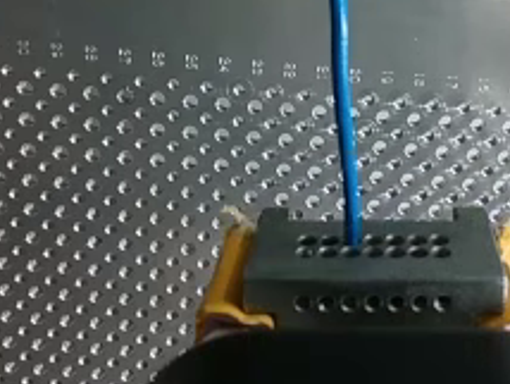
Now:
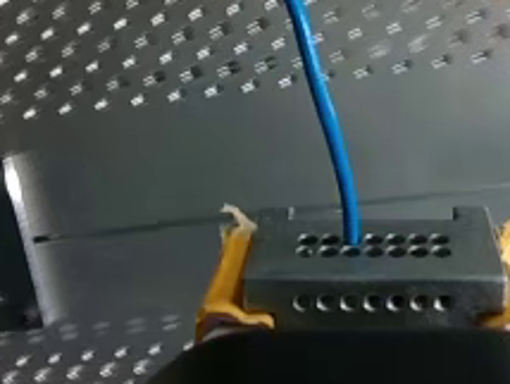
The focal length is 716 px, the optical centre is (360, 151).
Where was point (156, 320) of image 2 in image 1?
[43, 45]
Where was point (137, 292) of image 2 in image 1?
[31, 16]
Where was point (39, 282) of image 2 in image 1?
out of view
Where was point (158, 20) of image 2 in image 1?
out of view
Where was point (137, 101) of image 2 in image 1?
out of view
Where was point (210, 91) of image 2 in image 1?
out of view
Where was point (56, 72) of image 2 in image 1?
out of view
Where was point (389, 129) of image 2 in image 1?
out of view
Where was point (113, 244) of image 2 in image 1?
out of view
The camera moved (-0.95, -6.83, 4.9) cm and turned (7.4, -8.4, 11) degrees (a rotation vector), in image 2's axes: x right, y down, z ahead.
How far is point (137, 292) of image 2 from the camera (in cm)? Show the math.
Match in image 1: (31, 16)
Lens distortion: small
Without the rotation = (31, 16) rotated by (-7.4, 8.4, -11) degrees = (144, 165)
Disparity in y = 165 - 292 = -127 px
Pixels from centre = 165 - 151 = 14 px
Depth = (focal length · move down - pixels from centre · move ahead) / disparity = (716 · (-6.83) - 14 · 4.9) / (-127) = (-4890.28 - 68.6) / (-127) = -4958.88 / (-127) = 39.0 cm
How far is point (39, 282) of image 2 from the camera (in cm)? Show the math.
Match in image 1: out of view, so can't triangulate
Depth by eye ≈ 40.0 cm
